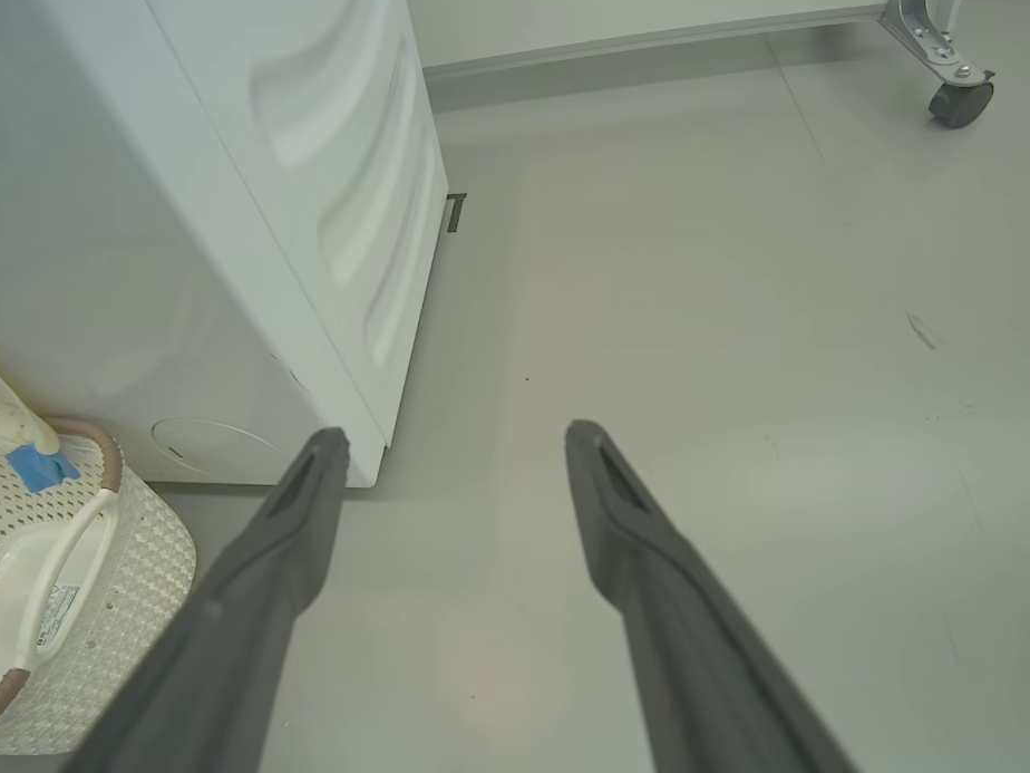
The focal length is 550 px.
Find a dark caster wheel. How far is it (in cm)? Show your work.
Location: (956, 105)
Opposite edges: (929, 107), (986, 104)
Size in pixels = √((986 − 929)² + (107 − 104)²) = 57 px
Real size ≈ 6.1 cm
Distance = focal length × real size ÷ size in pixels = 550 × 6.1 ÷ 57 = 58.9 cm
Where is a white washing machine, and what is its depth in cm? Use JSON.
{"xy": [134, 141], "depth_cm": 22.2}
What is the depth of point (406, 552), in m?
0.448
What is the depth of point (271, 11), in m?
0.313
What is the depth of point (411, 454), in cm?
50.6
